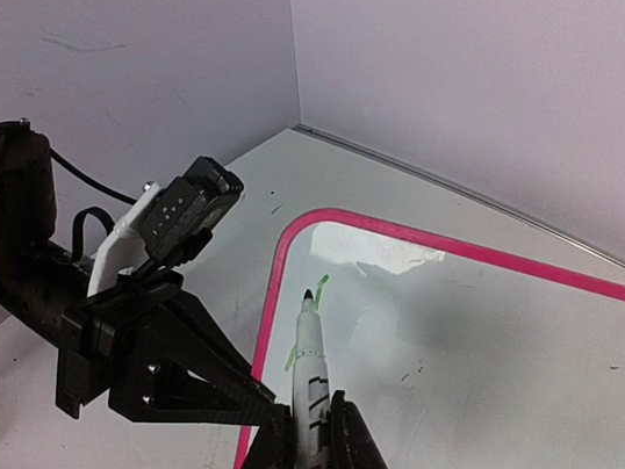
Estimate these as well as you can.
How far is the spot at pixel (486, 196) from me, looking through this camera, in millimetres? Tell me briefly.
Looking through the camera, the spot at pixel (486, 196) is about 589 millimetres away.
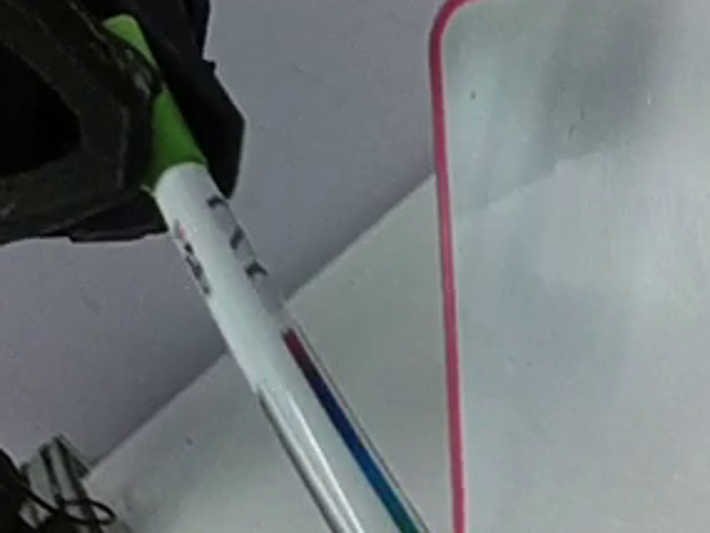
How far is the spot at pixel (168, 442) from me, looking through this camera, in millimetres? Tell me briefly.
Looking through the camera, the spot at pixel (168, 442) is about 715 millimetres away.
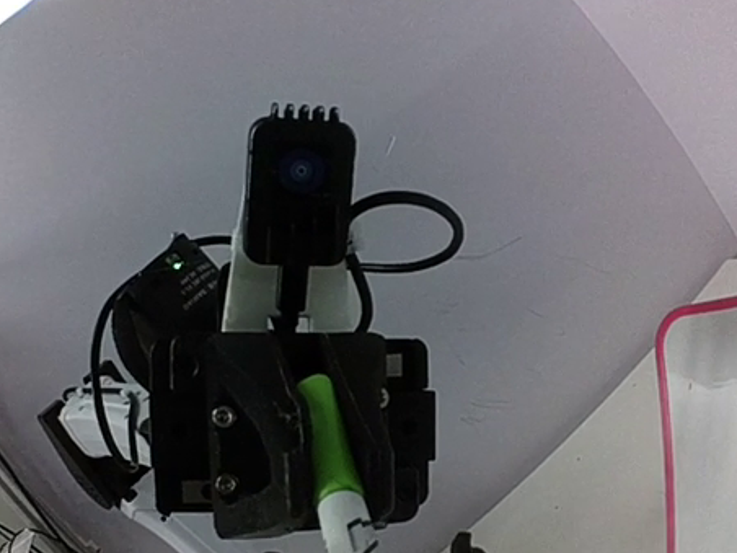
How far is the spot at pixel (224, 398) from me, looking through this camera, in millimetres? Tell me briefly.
Looking through the camera, the spot at pixel (224, 398) is about 164 millimetres away.
